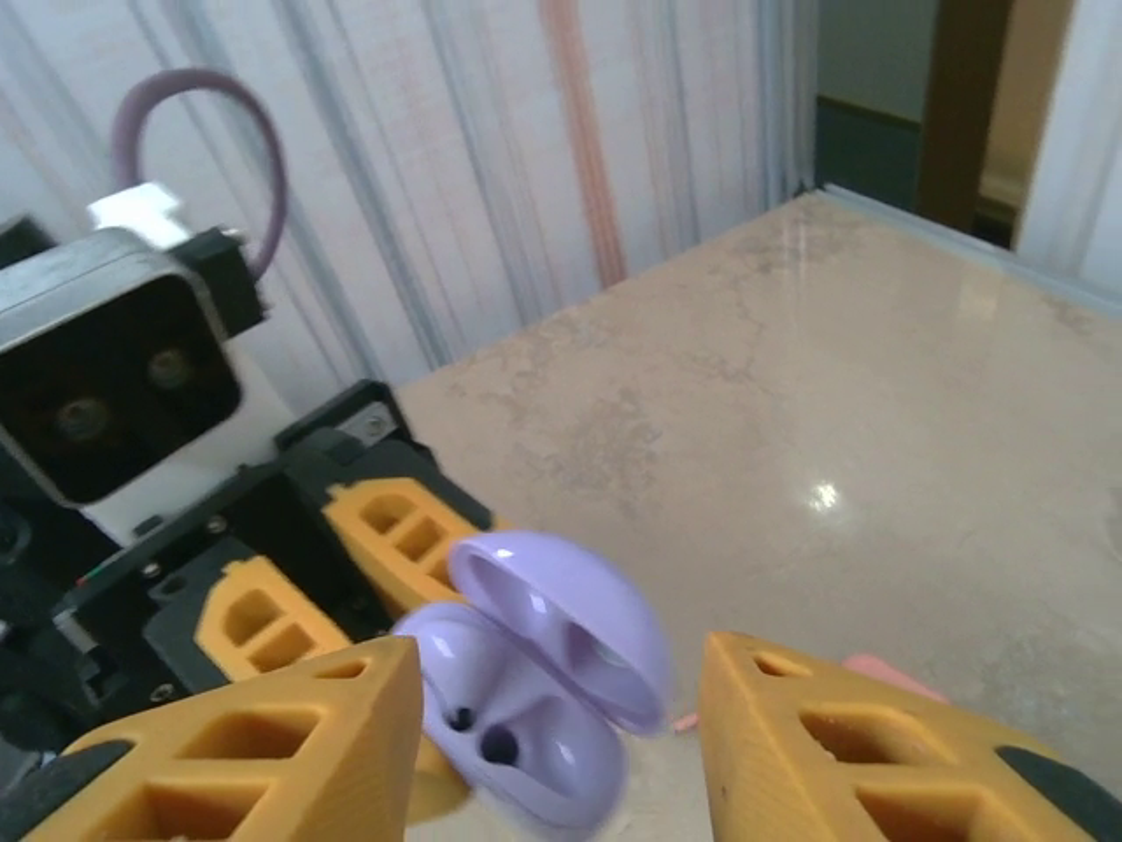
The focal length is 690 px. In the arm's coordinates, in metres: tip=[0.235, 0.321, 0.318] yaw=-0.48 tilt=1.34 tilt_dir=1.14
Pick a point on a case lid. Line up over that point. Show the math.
Case lid: at (544, 586)
Spot straight below the gripper: (600, 760)
Error right in the picture ≈ -0.005 m
Error up in the picture ≈ 0.020 m
Picture right, in the arm's axes = (cos(yaw), sin(yaw)) = (cos(-0.48), sin(-0.48)) = (0.887, -0.462)
Picture up, in the arm's axes = (-sin(yaw), cos(yaw)) = (0.462, 0.887)
Move = error right × picture right + error up × picture up = -0.005 × (0.887, -0.462) + 0.020 × (0.462, 0.887) = (0.005, 0.020) m
Goal = tip + move = (0.235, 0.321) + (0.005, 0.020) = (0.240, 0.341) m
Length of the move = √(0.005² + 0.020²) = 0.021 m
Lined up before moving (within 0.02 m)? 0.021 ≥ 0.02, so no
